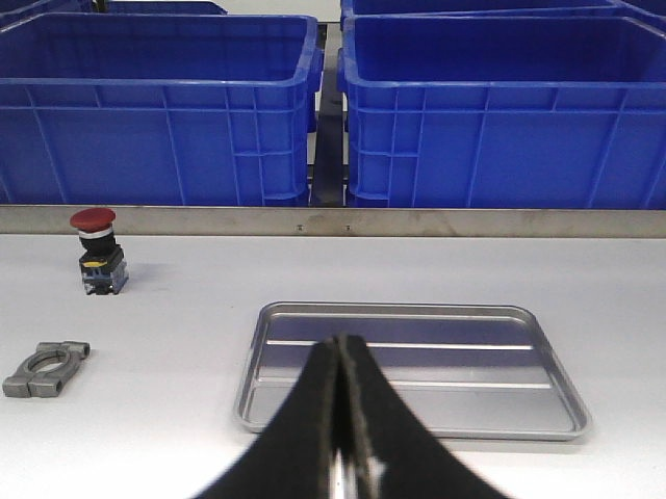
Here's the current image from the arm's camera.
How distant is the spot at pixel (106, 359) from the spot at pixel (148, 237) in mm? About 220 millimeters.
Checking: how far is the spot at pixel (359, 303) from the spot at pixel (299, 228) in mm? About 164 millimeters.
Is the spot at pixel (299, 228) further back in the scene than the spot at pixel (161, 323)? Yes.
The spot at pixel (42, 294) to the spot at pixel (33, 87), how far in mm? About 210 millimeters.
